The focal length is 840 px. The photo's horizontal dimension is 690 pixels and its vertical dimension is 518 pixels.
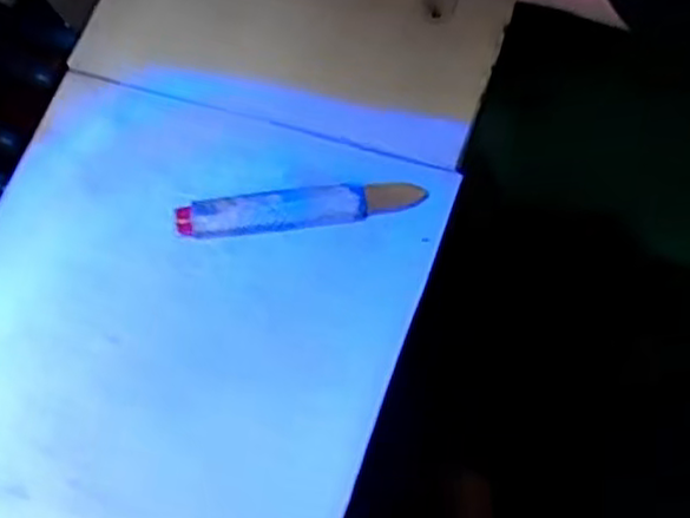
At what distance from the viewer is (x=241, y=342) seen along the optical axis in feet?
1.757

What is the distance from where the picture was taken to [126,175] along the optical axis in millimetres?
578

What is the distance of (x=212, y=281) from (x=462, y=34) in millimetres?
254

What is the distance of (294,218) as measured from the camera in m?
0.553

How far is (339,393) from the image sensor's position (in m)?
0.529

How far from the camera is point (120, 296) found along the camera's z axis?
53.3 cm

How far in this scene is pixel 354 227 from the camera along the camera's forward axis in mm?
556

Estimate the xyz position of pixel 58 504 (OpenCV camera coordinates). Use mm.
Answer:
(-173, 148, 485)

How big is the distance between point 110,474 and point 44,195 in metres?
0.209

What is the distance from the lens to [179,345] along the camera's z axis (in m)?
0.528

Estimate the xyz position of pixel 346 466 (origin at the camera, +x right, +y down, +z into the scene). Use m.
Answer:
(0.000, 0.126, 0.505)

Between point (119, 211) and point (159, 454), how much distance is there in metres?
0.170

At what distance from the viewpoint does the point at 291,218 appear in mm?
553

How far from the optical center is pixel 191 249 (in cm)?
55.0

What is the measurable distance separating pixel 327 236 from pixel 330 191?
0.030 meters

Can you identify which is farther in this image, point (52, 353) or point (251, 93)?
point (251, 93)

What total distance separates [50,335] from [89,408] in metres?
0.056

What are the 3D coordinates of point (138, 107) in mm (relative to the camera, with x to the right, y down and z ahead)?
(-149, -108, 595)

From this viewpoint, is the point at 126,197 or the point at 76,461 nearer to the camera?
the point at 76,461

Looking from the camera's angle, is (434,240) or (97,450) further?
(434,240)

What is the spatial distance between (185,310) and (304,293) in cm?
7.9
